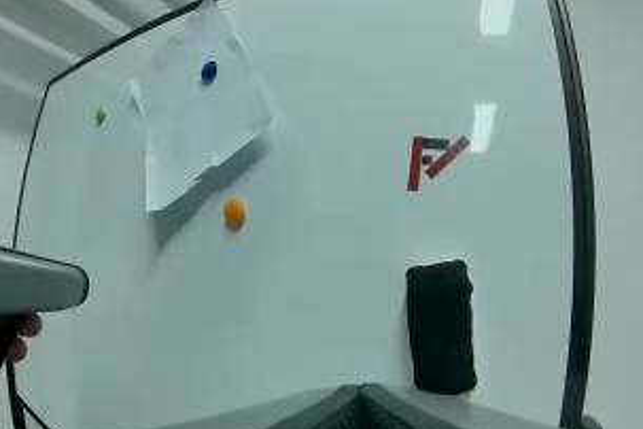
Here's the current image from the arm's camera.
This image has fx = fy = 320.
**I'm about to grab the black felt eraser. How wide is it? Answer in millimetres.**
It's about 52 mm across.

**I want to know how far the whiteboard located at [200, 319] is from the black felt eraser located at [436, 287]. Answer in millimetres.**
Straight line: 294 mm.

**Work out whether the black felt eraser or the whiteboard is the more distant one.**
The whiteboard is more distant.

